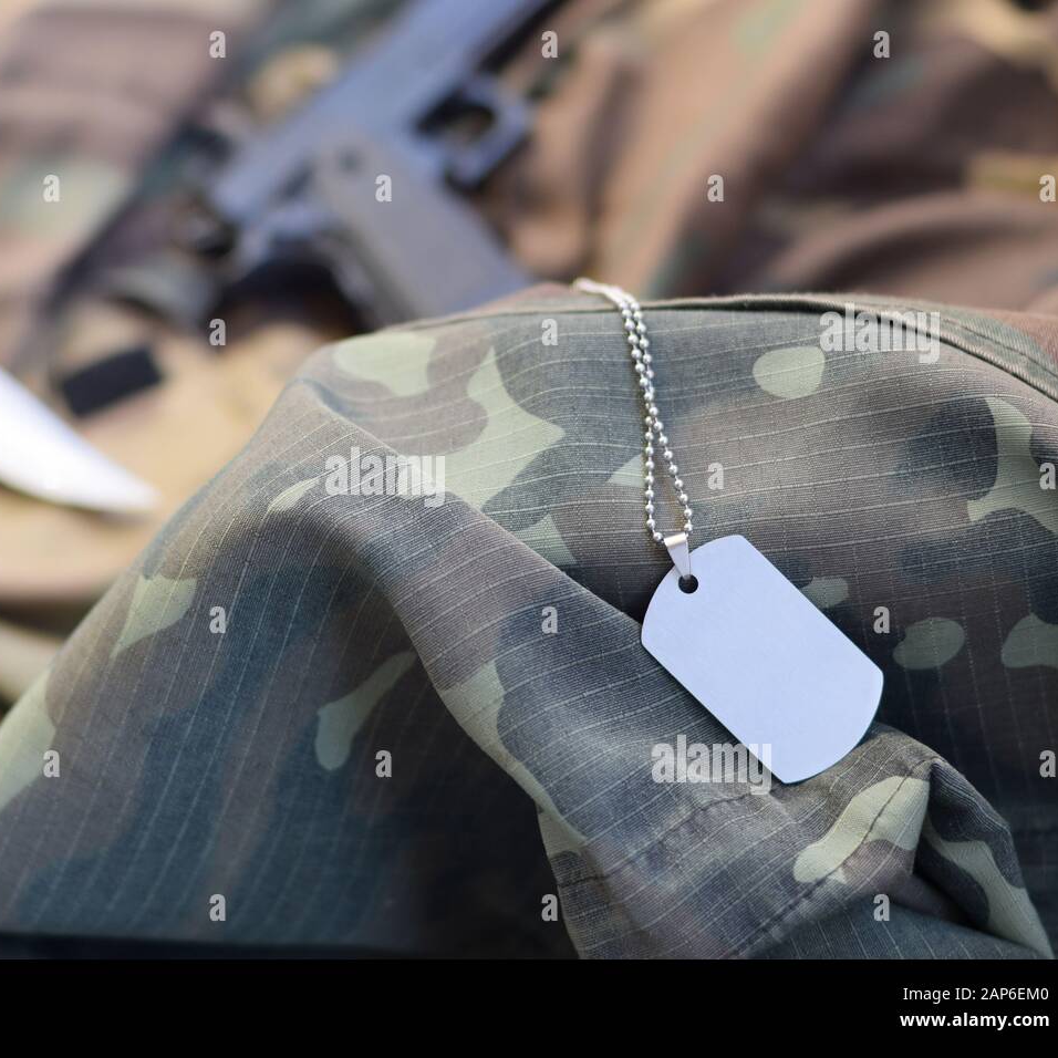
The ball chain necklace — depth? Use cm. Round it.
Answer: 42cm
depth from camera for the surface at (868, 753)
Use cm. Round it.
Answer: 41cm
Camera-to-surface at (100, 833) range? Use cm. Round it.
Answer: 44cm
